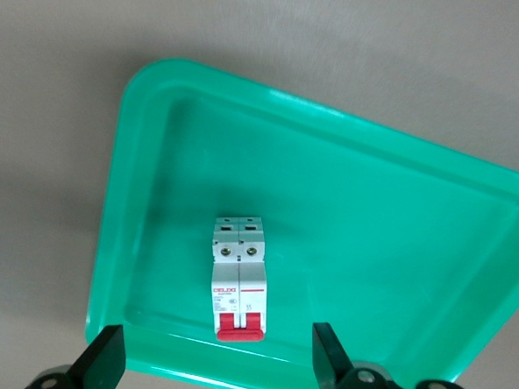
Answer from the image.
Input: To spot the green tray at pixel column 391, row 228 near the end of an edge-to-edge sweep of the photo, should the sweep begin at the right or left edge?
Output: left
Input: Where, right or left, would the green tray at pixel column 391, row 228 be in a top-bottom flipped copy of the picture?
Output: right
